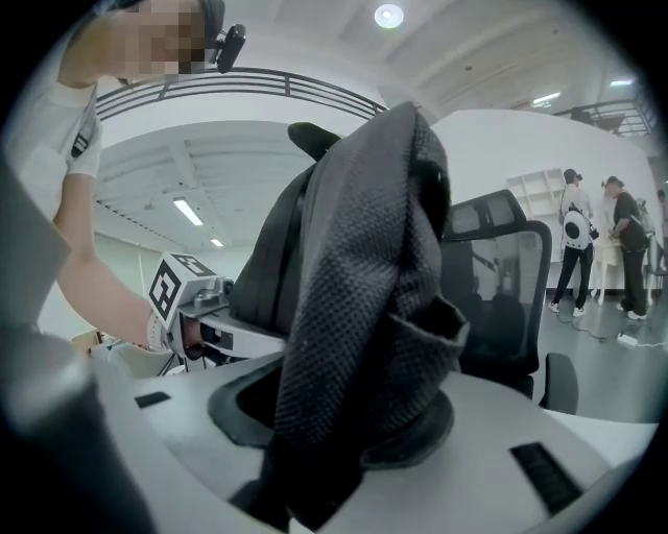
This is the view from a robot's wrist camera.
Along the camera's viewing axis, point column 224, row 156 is 1.47 m out.
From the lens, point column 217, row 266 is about 4.48 m away.
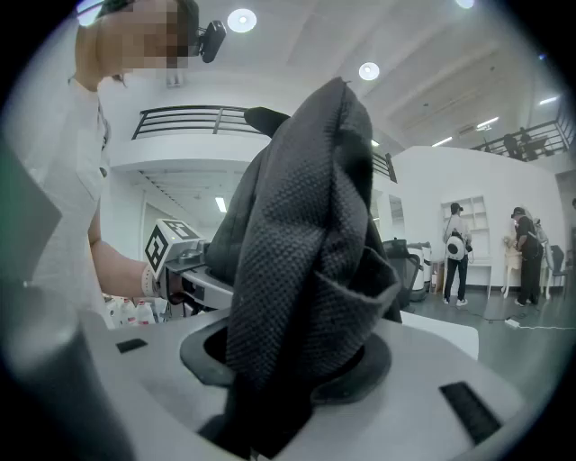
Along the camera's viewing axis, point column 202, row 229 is 4.98 m out.
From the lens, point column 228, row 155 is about 1.58 m away.
